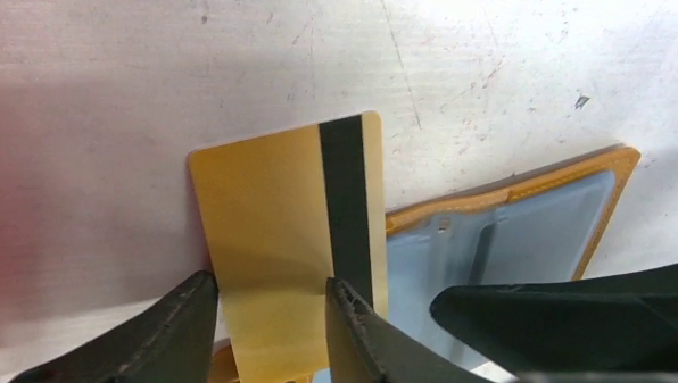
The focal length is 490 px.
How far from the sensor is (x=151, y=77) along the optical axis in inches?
4.28

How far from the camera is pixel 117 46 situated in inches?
4.02

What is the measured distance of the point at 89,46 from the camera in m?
0.100

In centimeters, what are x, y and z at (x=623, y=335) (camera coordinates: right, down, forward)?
(9.2, 4.7, 16.6)

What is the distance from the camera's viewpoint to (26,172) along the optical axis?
0.351 ft

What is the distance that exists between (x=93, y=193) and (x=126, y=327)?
0.133ft

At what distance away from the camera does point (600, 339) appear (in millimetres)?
168

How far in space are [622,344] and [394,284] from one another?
76mm

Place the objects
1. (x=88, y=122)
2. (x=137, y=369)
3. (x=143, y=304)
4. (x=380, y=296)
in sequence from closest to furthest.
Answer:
(x=137, y=369) → (x=88, y=122) → (x=143, y=304) → (x=380, y=296)

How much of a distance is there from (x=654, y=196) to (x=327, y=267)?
0.516 ft

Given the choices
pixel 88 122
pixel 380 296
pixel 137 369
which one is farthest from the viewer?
pixel 380 296

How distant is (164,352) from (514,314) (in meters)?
0.125

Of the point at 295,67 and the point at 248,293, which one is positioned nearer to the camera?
the point at 295,67

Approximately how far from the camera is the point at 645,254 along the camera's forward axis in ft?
0.835

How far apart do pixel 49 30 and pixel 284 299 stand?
0.098 meters

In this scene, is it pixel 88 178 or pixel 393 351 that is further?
pixel 88 178

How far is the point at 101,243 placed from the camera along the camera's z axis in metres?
0.125

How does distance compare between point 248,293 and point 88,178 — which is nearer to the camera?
point 88,178

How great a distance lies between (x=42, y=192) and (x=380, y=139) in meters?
0.090

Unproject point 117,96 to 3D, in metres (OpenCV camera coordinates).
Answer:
(-0.050, -0.022, 0.107)

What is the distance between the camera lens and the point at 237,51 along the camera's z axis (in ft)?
0.375

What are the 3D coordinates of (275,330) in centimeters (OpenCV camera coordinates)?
(-2.1, 4.6, 15.7)

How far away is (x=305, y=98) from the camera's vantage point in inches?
5.05
